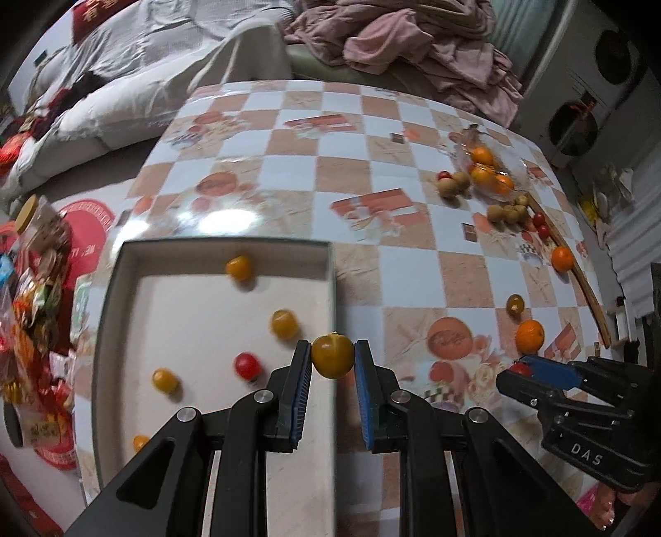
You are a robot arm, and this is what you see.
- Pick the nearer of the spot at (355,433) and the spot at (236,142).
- The spot at (355,433) sits closer.
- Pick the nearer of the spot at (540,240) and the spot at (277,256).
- The spot at (277,256) sits closer.
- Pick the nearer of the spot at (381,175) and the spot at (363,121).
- The spot at (381,175) sits closer.
